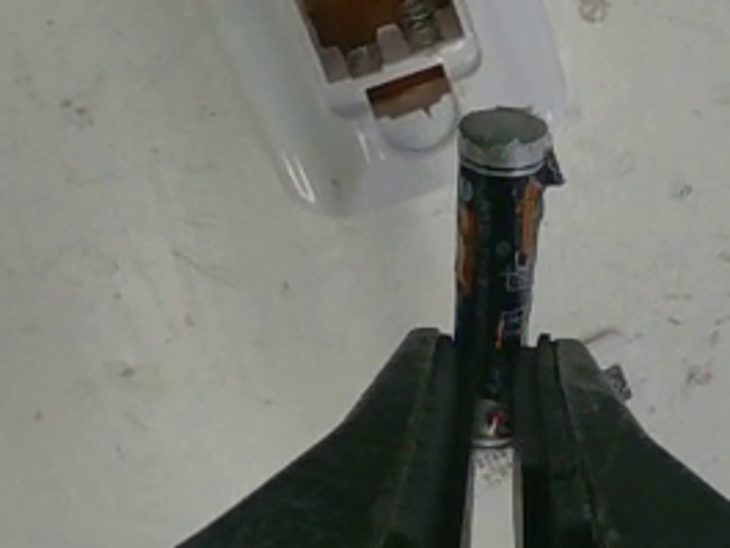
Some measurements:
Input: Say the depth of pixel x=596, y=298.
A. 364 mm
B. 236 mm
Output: B
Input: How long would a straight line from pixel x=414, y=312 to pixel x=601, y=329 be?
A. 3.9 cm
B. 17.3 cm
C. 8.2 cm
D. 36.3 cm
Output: A
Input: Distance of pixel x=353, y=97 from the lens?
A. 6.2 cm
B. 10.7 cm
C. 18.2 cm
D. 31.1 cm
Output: C
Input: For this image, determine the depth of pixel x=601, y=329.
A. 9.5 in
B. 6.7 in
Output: A
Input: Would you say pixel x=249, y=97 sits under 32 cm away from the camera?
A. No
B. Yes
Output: B
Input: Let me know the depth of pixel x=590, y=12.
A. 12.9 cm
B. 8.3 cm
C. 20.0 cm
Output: C
